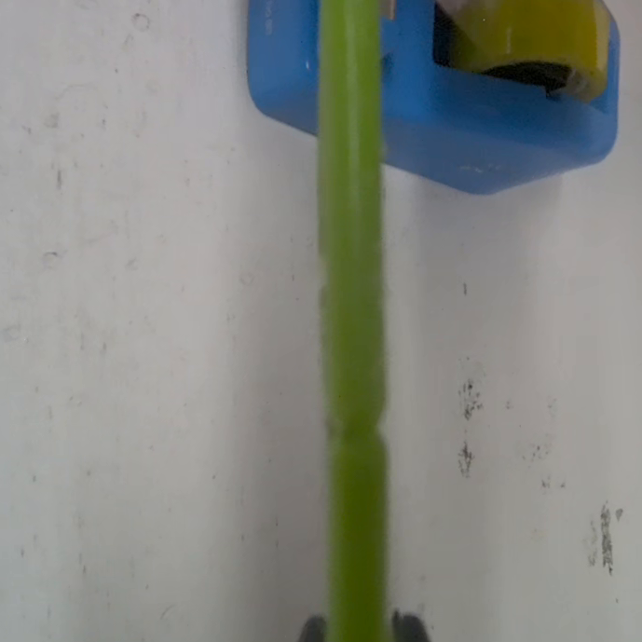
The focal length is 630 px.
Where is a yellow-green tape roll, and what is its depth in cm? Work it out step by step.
Pixel: (531, 32)
Endpoints: (457, 13), (608, 51)
Size in pixels = √((608 − 457)² + (51 − 13)²) = 156 px
True size ≈ 4.4 cm
Distance = focal length × true size / size in pixels = 630 × 4.4 / 156 = 17.8 cm
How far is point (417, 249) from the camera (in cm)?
21.6
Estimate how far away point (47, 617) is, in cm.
13.9
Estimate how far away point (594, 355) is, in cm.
29.3
